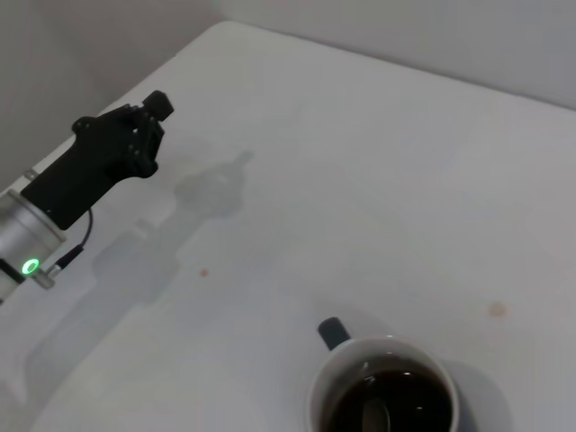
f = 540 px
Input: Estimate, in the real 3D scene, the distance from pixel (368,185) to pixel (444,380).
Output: Around 8.4 inches
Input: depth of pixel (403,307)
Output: Around 16.0 inches
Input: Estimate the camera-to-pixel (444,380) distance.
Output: Around 12.7 inches
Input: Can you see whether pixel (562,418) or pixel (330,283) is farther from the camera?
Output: Pixel (330,283)
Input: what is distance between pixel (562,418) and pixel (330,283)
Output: Around 7.2 inches
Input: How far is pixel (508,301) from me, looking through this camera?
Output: Around 15.2 inches
